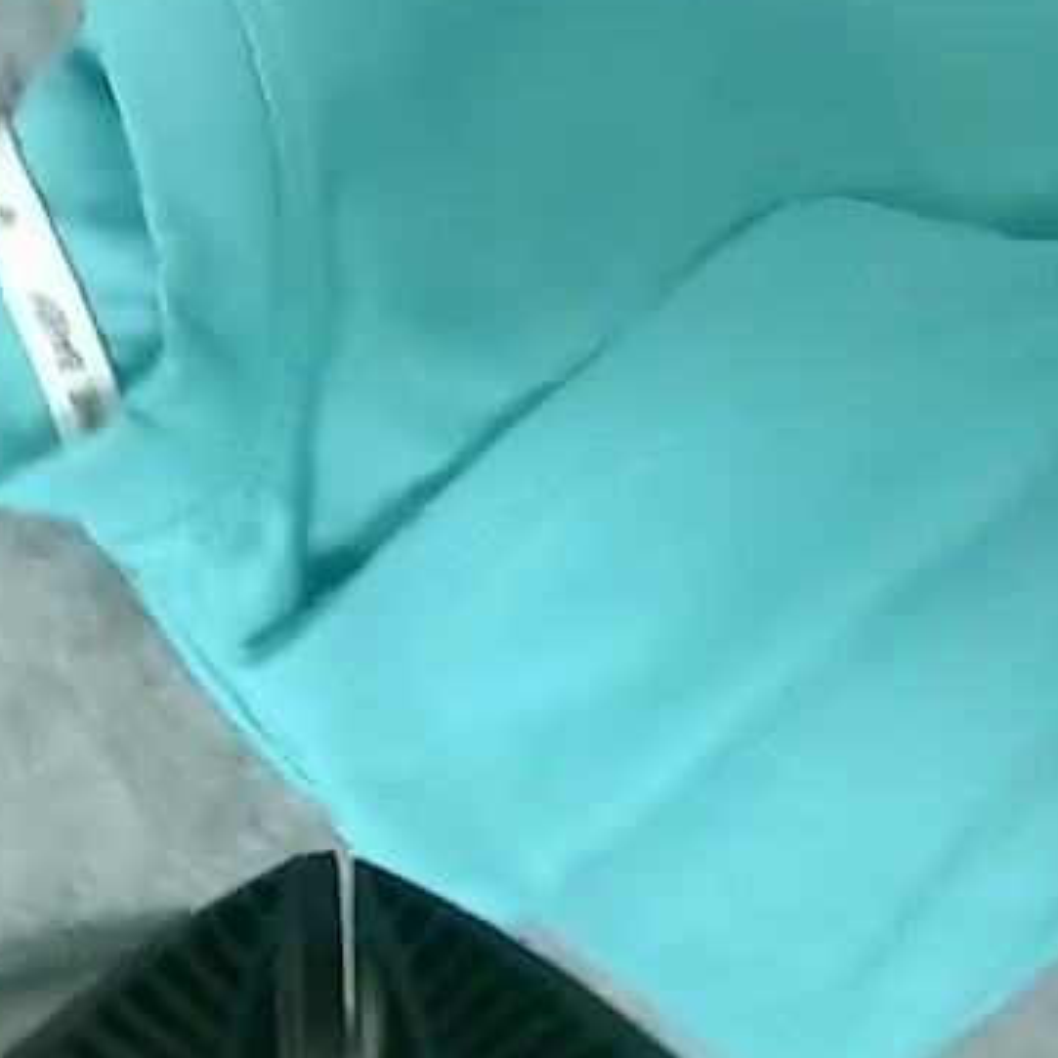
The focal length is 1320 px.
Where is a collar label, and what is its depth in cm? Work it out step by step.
Location: (36, 285)
Edges: (1, 294), (71, 265)
Apparent size = sqrt((71 - 1)^2 + (294 - 265)^2) = 76 px
True size: about 1.2 cm
Distance = focal length * true size / apparent size = 1320 * 1.2 / 76 = 20.8 cm
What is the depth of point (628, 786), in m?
0.215
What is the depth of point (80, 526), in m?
0.222
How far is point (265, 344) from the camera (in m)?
0.204
